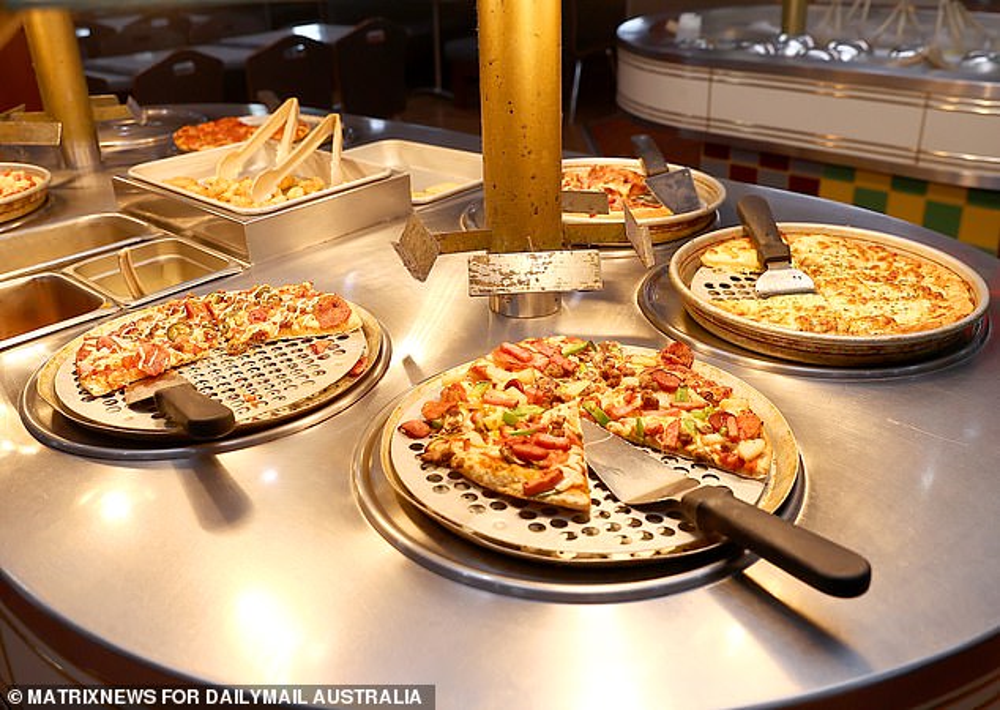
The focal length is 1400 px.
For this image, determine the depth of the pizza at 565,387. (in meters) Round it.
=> 1.25 m
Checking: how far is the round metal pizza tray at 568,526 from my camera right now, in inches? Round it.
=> 43 in
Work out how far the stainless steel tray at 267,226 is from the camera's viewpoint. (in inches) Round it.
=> 63 in
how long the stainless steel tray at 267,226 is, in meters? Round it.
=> 0.35 m
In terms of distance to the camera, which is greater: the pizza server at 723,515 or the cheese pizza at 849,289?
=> the cheese pizza
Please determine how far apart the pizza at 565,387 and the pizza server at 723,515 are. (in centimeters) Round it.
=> 25 cm
